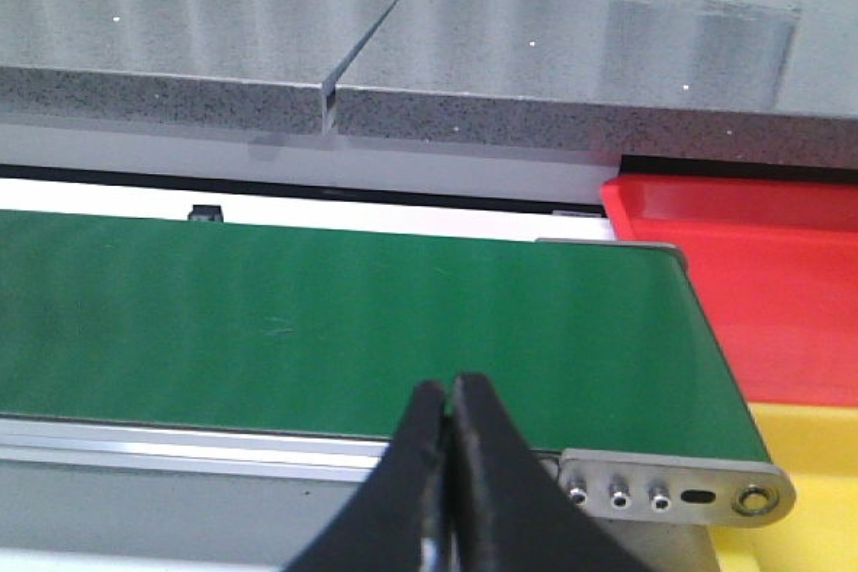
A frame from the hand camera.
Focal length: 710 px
The lateral move that lines the hand up with the green conveyor belt is 4.2 inches to the left.
In the wrist camera view, aligning the jaws with the yellow tray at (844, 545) takes a move of 6.4 inches to the right and 6.1 inches down.
Only counting the approach direction, the yellow tray is forward of the fingertip plane by 5.6 inches.
